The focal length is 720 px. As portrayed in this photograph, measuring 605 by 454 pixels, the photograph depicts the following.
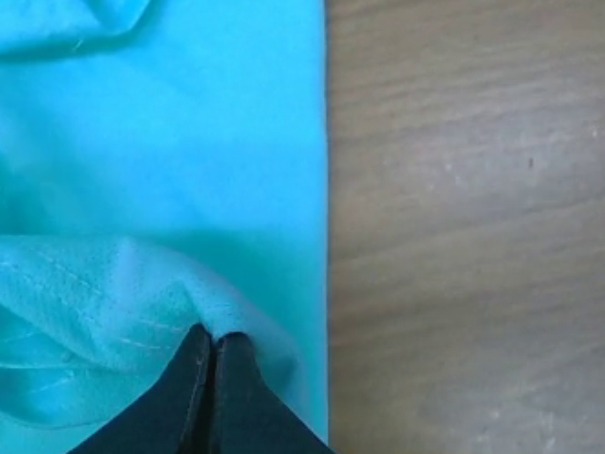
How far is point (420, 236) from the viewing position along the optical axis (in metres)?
0.22

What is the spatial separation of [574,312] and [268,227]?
96 mm

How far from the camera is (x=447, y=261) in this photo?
223 mm

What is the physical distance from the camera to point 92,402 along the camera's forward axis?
0.18 m

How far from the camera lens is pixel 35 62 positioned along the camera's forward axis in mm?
218

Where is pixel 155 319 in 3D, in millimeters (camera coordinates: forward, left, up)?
(162, 34, -21)

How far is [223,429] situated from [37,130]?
157 mm

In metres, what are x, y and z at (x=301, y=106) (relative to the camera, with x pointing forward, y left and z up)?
(0.220, 0.001, 0.036)

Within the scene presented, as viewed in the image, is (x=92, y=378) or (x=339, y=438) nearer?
(x=92, y=378)

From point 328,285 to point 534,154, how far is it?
0.07m

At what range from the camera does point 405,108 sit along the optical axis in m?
0.22

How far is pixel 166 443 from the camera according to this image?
3.33 inches

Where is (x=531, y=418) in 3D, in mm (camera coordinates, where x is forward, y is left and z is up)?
(222, -70, -59)

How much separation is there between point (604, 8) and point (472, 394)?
0.12 m

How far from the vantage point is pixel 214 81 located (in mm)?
220

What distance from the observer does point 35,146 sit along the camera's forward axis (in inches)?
8.52

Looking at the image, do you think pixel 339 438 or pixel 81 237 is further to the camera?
pixel 339 438

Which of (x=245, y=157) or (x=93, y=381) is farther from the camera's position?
(x=245, y=157)

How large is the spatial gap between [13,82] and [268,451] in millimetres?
174

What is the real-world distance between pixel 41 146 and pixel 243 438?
6.22 inches

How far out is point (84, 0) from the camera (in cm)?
21.0
